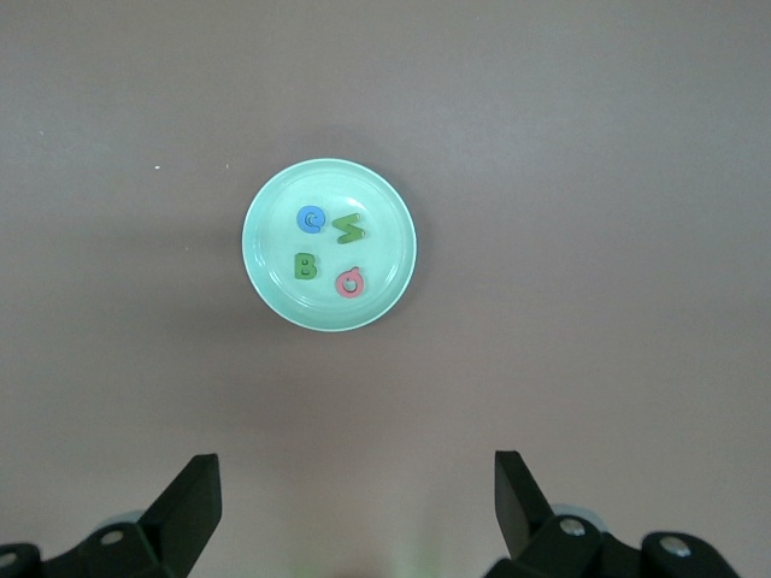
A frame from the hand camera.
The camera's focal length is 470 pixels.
<question>is the sky blue plate @ [330, 243] left of the jaws
Answer yes or no.</question>
<answer>Yes.</answer>
<question>Tell me whether the hand should shift up or down, as the wrist camera sees it, to point at the sky blue plate @ [330, 243].</question>
<answer>Up.</answer>
<question>What is the projected distance from the fingertips to the sky blue plate @ [330, 243] along the approach direction? No need to be exact.</question>
<answer>Approx. 40 cm.</answer>
